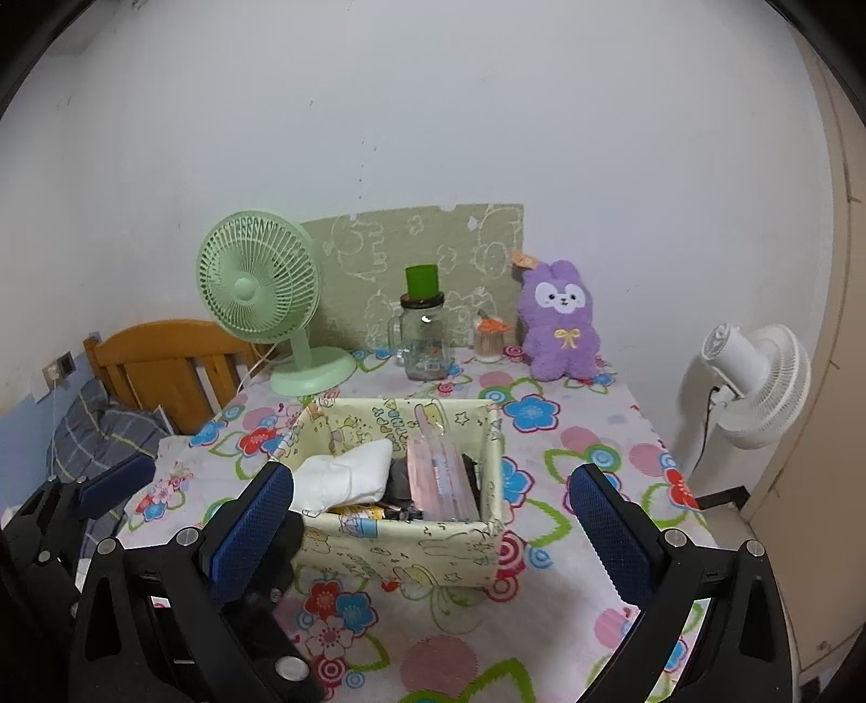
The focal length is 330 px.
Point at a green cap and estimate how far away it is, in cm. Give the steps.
Location: (422, 279)
Opposite edges: (421, 265), (424, 298)
Size in the image = √((424 - 421)² + (298 - 265)²) = 33 px
Actual size ≈ 5.2 cm
Depth = focal length · actual size / size in the image = 330 · 5.2 / 33 = 52.0 cm
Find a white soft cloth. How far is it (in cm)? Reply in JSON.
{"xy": [353, 477], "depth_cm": 24.5}
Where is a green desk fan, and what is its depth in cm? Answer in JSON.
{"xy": [260, 277], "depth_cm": 41.1}
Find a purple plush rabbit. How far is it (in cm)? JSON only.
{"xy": [555, 306], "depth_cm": 51.9}
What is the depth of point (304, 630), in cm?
20.2
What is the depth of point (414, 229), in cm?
58.4
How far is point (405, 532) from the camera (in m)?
0.197
